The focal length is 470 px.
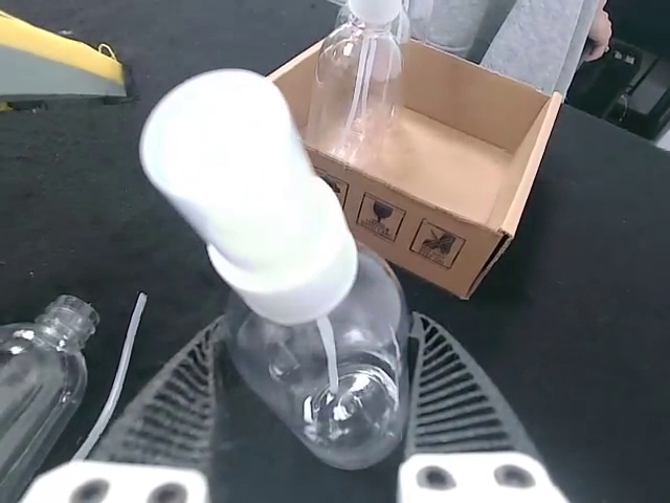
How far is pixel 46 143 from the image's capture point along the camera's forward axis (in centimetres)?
27.2

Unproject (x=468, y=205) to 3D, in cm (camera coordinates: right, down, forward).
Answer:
(8.4, -2.4, 28.8)

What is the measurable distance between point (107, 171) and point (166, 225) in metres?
0.053

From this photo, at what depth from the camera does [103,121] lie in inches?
11.44

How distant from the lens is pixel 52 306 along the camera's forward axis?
0.173 meters

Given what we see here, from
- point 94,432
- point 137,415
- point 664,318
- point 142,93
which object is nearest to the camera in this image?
point 137,415

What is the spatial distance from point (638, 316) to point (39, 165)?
1.100ft

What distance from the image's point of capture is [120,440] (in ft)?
0.281

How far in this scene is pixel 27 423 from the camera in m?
0.148

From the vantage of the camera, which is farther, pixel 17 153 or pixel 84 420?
pixel 17 153

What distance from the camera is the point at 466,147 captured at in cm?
32.6

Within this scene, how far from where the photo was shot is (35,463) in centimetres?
15.4

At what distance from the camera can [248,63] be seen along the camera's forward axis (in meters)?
0.354

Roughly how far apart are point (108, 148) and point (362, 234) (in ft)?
0.511

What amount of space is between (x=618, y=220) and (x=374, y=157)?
16.1 cm

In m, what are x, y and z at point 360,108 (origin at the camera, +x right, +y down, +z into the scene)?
(0.016, -0.069, 0.240)

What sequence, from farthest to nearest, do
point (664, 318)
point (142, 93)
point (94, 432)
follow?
point (142, 93) > point (664, 318) > point (94, 432)

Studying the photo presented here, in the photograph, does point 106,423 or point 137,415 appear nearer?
point 137,415

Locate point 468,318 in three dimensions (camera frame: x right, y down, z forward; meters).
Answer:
(0.070, 0.036, 0.240)

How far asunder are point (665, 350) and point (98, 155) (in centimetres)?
32.4

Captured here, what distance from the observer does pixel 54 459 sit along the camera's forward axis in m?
0.175

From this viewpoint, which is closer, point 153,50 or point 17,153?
point 17,153

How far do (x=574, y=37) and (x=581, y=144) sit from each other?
0.077 metres
